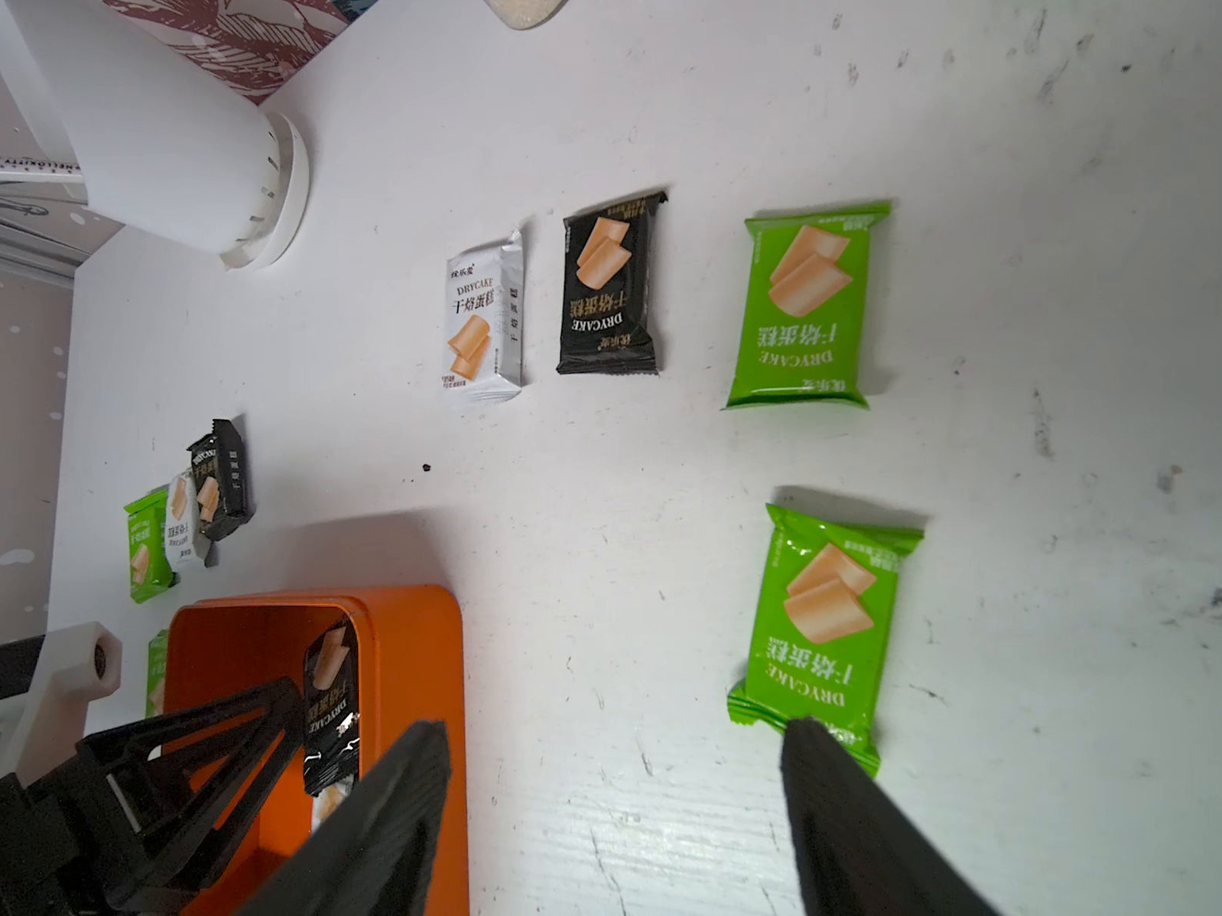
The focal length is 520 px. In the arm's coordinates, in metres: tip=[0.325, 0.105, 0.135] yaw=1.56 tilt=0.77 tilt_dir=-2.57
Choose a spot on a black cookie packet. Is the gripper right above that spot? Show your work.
Black cookie packet: at (332, 704)
Where the gripper would land: (754, 643)
Offset right in the picture ~ -0.214 m
Offset up in the picture ~ -0.043 m
Picture right, in the arm's axes = (cos(yaw), sin(yaw)) = (cos(1.56), sin(1.56)) = (0.011, 1.000)
Picture up, in the arm's axes = (-sin(yaw), cos(yaw)) = (-1.000, 0.011)
Move = offset right * picture right + offset up * picture up = -0.214 * (0.011, 1.000) + (-0.043) * (-1.000, 0.011) = (0.041, -0.214) m
Goal = tip + move = (0.325, 0.105) + (0.041, -0.214) = (0.366, -0.109) m
Distance to move = sqrt(0.041**2 + (-0.214)**2) = 0.218 m
Lined up (within 0.02 m)? 0.218 >= 0.02, so no
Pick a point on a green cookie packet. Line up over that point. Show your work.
Green cookie packet: at (823, 625)
Where the gripper would land: (754, 643)
Offset right in the picture ~ 0.025 m
Offset up in the picture ~ 0.008 m
Picture right, in the arm's axes = (cos(yaw), sin(yaw)) = (cos(1.56), sin(1.56)) = (0.011, 1.000)
Picture up, in the arm's axes = (-sin(yaw), cos(yaw)) = (-1.000, 0.011)
Move = offset right * picture right + offset up * picture up = 0.025 * (0.011, 1.000) + 0.008 * (-1.000, 0.011) = (-0.008, 0.025) m
Goal = tip + move = (0.325, 0.105) + (-0.008, 0.025) = (0.317, 0.130) m
Distance to move = sqrt((-0.008)**2 + 0.025**2) = 0.026 m
Lined up to begin with (within 0.02 m)? 0.026 >= 0.02, so no
